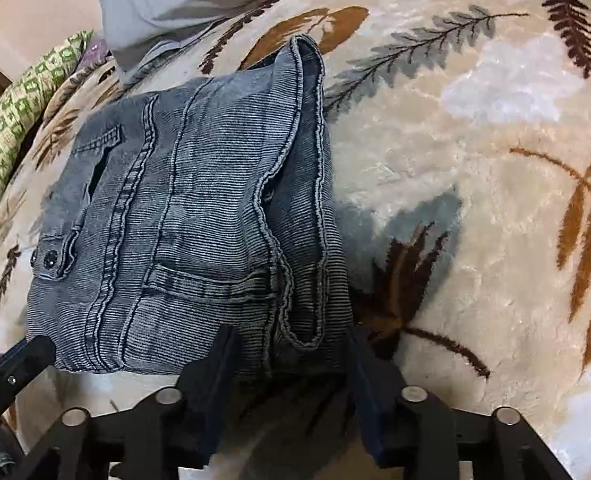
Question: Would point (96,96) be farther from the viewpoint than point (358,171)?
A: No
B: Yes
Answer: B: Yes

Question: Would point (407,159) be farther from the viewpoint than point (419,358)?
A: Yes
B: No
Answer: A: Yes

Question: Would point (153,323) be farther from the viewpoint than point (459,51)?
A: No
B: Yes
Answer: A: No

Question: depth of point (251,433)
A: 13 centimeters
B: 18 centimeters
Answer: A: 13 centimeters

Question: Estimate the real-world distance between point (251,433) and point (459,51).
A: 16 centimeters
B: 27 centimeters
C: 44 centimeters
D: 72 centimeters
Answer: B: 27 centimeters

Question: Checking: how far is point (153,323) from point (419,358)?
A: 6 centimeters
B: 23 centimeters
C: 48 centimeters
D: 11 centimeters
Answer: D: 11 centimeters

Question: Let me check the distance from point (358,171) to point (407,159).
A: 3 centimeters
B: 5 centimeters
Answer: A: 3 centimeters

